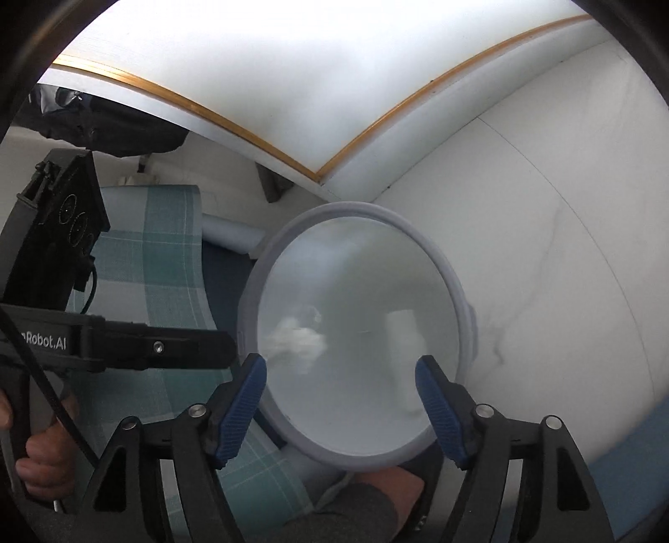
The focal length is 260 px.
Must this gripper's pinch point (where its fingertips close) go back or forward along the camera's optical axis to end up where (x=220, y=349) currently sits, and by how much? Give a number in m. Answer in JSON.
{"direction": "back", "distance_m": 0.022}

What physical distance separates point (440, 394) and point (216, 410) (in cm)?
7.9

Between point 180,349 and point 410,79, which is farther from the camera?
point 410,79

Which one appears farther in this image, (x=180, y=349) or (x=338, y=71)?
(x=338, y=71)

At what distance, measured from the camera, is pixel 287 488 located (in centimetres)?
18.2

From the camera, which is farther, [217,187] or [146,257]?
[217,187]

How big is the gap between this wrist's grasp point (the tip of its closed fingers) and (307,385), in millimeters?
104

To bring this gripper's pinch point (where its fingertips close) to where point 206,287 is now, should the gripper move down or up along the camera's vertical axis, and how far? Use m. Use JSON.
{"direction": "up", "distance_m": 0.041}

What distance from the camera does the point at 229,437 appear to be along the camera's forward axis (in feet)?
0.23

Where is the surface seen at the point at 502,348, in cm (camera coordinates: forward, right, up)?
(29.4, 21.9, -7.9)

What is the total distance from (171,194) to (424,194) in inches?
14.60

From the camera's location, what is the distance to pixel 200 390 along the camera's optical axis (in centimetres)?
20.8

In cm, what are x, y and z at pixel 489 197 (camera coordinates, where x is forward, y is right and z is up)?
(31.4, 21.7, 13.6)

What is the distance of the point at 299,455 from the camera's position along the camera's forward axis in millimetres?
227

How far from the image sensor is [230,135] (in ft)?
0.65

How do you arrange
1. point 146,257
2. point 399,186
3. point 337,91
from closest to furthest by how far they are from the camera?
point 337,91, point 146,257, point 399,186

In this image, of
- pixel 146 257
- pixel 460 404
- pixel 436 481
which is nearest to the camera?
pixel 460 404

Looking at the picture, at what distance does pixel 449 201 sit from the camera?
34.8 centimetres

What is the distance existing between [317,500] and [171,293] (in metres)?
0.28

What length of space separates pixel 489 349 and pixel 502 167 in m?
0.27

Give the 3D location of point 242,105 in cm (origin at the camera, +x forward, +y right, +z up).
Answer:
(18.0, -9.1, 17.1)

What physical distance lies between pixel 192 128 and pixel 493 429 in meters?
0.29

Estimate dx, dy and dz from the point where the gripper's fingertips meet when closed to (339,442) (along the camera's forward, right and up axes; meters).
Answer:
(0.055, -0.002, -0.087)

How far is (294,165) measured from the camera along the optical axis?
0.28 meters

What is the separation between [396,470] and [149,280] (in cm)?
36.0

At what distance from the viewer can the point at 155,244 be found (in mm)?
246

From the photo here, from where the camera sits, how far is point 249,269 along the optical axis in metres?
0.37
